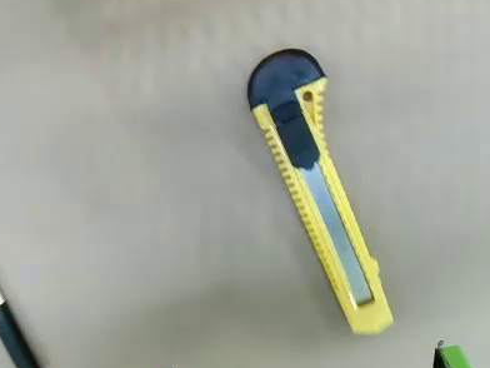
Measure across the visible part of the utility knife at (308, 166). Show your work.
Real size ≈ 14.5 cm
Endpoints: (276, 51), (355, 333)
Apparent size = √((355 - 276)² + (333 - 51)²) = 293 px
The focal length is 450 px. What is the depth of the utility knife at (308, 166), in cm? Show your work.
Distance = focal length · real size / apparent size = 450 · 14.5 / 293 = 22.3 cm
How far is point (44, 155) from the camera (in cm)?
21.4
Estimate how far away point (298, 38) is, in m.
0.20
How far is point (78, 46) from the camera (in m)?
0.20
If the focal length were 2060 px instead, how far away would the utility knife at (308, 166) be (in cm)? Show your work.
Distance = focal length · real size / apparent size = 2060 · 14.5 / 293 = 101.9 cm
